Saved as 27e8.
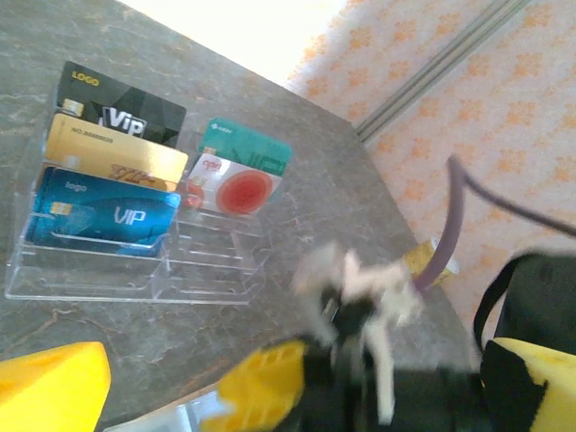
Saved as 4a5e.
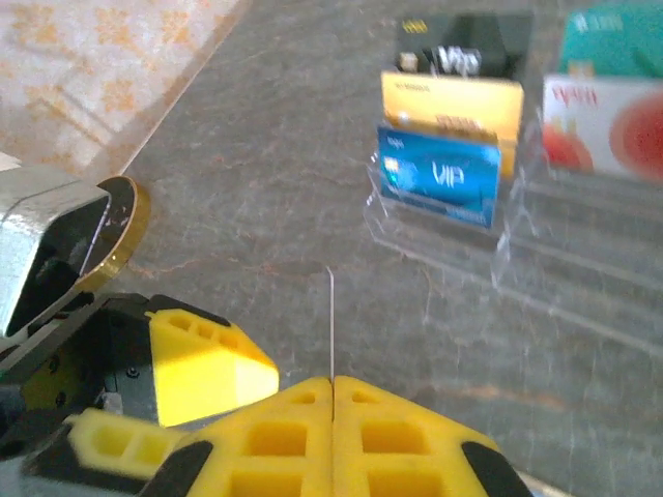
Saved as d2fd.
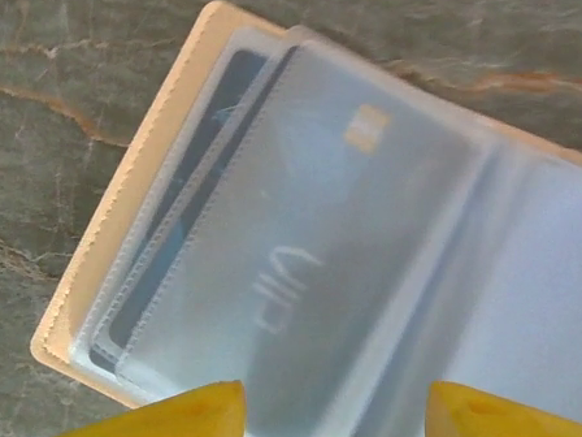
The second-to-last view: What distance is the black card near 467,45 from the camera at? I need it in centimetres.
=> roughly 23.0 centimetres
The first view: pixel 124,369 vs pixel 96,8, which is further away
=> pixel 96,8
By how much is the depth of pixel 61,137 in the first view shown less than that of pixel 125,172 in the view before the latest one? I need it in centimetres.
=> 32.4 centimetres
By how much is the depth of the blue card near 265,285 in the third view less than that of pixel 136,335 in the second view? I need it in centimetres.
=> 5.0 centimetres
